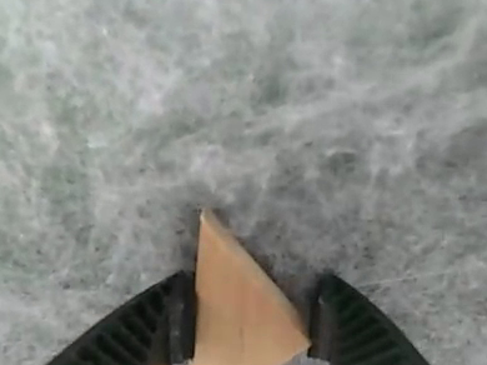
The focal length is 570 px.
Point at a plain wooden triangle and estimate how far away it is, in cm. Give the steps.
Position in the image: (232, 323)
Edge pixels: (196, 316), (303, 325)
Size in the image = sqrt((303 - 196)**2 + (325 - 316)**2) = 107 px
True size ~ 2.2 cm
Depth = focal length * true size / size in the image = 570 * 2.2 / 107 = 11.7 cm
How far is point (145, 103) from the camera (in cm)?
10.4
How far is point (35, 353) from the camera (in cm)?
12.4
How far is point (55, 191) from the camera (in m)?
0.111
